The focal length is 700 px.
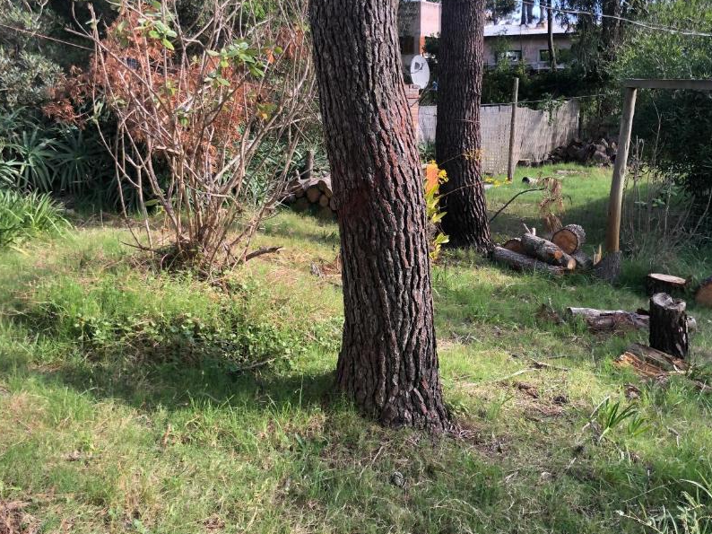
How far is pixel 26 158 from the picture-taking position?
8455 millimetres

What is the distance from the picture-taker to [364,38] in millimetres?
3322

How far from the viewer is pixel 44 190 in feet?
28.2

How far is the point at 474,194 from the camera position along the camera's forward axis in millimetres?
8082

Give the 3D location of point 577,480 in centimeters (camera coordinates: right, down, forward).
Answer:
(106, 102, 332)

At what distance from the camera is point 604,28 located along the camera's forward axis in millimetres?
20329

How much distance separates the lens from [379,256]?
3.48 meters

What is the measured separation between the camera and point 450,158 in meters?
8.06

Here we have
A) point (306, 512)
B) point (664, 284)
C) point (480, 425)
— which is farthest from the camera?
point (664, 284)

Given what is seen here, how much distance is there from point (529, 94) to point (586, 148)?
4.24 meters

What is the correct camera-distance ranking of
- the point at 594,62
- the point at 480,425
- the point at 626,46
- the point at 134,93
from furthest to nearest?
the point at 594,62 > the point at 626,46 > the point at 134,93 > the point at 480,425

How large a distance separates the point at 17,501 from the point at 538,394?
2.82 meters

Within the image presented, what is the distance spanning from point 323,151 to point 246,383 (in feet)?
23.0

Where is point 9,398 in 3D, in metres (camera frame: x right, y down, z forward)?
(-1.75, 0.66, 3.65)

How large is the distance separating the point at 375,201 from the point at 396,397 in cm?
102

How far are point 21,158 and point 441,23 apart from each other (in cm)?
519

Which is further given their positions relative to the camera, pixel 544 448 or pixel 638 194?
pixel 638 194

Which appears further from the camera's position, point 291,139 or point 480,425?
point 291,139

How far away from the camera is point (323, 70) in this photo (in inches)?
134

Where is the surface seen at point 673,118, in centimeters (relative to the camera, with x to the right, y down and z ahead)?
(424, -197, 912)

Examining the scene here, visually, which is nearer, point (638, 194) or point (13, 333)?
point (13, 333)

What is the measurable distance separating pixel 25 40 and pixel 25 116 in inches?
62.9

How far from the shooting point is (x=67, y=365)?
4143mm
